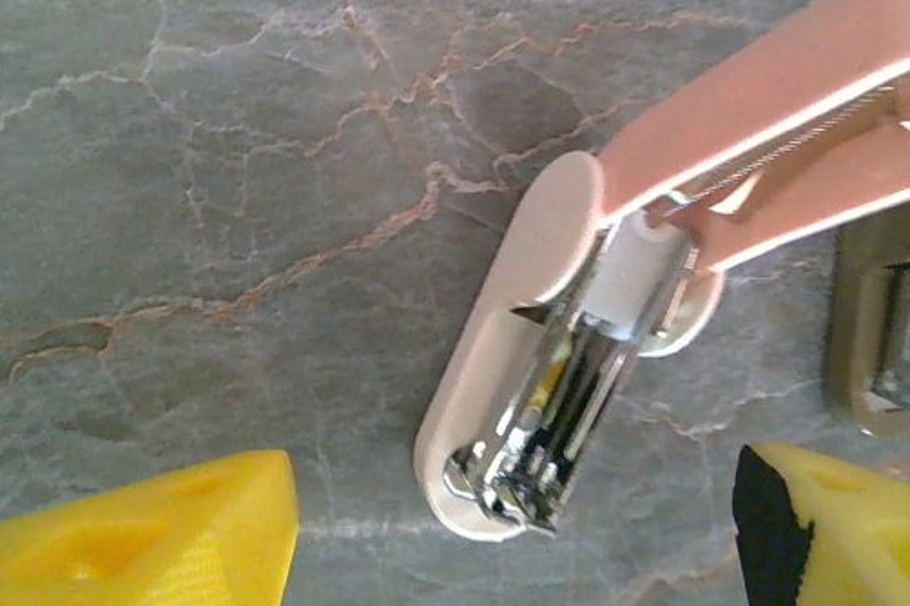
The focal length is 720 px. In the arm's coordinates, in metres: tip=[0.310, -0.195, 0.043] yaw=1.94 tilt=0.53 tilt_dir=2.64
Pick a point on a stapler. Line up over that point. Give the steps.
Stapler: at (767, 173)
Spot straight below the gripper: (453, 418)
Error right in the picture ≈ 0.034 m
Error up in the picture ≈ 0.039 m
Picture right, in the arm's axes = (cos(yaw), sin(yaw)) = (cos(1.94), sin(1.94)) = (-0.361, 0.933)
Picture up, in the arm's axes = (-sin(yaw), cos(yaw)) = (-0.933, -0.361)
Move = error right · picture right + error up · picture up = 0.034 · (-0.361, 0.933) + 0.039 · (-0.933, -0.361) = (-0.049, 0.018) m
New position = tip + move = (0.310, -0.195) + (-0.049, 0.018) = (0.261, -0.177) m
Length of the move = √((-0.049)² + 0.018²) = 0.052 m
Already lined up (within 0.02 m)? 0.052 ≥ 0.02, so no
